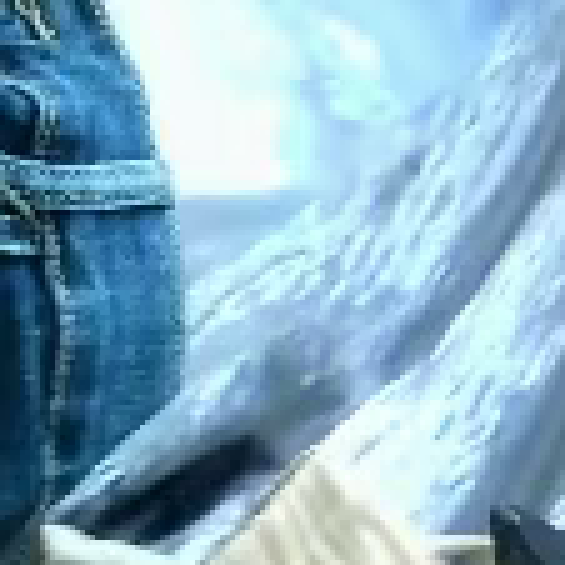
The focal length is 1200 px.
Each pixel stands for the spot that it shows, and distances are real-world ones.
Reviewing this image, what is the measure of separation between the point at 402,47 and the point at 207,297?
83 millimetres

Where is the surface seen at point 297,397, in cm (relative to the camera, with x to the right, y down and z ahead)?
(0.4, 2.9, 30.1)

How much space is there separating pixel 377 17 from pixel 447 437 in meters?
0.110

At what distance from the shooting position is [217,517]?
0.292m

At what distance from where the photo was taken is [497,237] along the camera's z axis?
12.43 inches

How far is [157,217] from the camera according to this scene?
286mm

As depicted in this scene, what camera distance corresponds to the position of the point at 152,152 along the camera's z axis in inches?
11.43

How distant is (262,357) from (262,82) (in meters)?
0.070

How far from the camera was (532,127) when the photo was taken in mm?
320

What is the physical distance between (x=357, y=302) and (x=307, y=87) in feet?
0.185

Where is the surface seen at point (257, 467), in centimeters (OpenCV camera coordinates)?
(-0.6, 4.6, 29.6)

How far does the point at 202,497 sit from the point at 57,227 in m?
0.077

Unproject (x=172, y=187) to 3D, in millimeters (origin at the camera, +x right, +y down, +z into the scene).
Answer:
(-27, -23, 294)

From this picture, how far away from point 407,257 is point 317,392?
0.042 metres

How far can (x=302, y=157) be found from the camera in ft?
1.008

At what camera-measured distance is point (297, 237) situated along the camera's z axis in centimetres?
30.5

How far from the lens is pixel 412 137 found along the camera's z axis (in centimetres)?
31.3

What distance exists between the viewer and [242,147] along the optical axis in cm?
30.4
